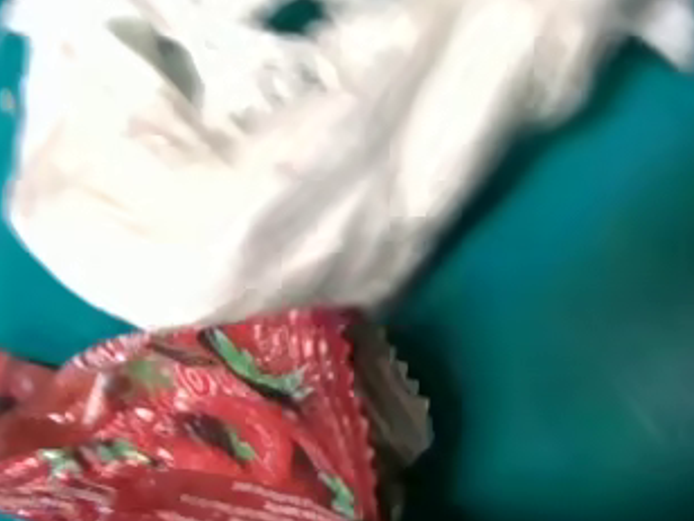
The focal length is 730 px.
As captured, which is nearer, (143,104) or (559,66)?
(559,66)

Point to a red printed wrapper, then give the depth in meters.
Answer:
[176,458], 0.120 meters

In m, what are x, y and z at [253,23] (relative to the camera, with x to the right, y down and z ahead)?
(-0.013, -0.034, 0.107)

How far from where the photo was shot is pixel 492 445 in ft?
0.349

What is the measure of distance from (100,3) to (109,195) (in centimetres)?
3.1

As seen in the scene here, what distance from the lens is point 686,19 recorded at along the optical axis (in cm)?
8.7

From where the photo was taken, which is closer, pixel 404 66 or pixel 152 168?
pixel 404 66

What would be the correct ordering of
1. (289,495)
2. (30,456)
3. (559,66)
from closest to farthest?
(559,66), (289,495), (30,456)

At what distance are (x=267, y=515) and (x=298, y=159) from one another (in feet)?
0.178

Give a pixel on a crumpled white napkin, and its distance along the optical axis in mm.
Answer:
(303, 143), 95 mm

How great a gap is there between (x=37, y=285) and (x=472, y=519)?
0.116 metres

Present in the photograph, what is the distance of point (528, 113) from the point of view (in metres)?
0.089

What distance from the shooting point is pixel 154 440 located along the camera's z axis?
121mm

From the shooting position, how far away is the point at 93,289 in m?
0.119

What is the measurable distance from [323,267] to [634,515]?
0.054 metres

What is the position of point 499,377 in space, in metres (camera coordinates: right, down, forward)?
(0.022, 0.017, 0.106)

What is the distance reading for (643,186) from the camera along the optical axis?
0.095 meters

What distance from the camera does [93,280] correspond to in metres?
0.118

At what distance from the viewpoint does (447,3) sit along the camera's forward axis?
8.7 cm
